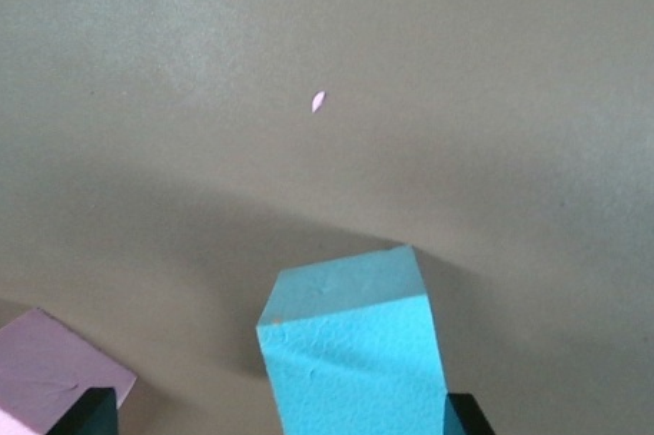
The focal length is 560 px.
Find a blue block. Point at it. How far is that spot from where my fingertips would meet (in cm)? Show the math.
Where the fingertips would meet: pixel (281, 420), depth ≈ 16.4 cm
Blue block: pixel (345, 326), depth ≈ 18.6 cm
Forward = object depth − fingertip depth = 18.6 − 16.4 = 2.2 cm
Right of the fingertips ≈ 2.0 cm
Down from the fingertips ≈ -2.3 cm
Straight-line distance = √(forward² + right² + down²) = √(2.2² + 2.0² + (-2.3)²) = 3.8 cm
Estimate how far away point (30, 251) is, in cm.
25.9
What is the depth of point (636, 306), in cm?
23.7
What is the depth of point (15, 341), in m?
0.239
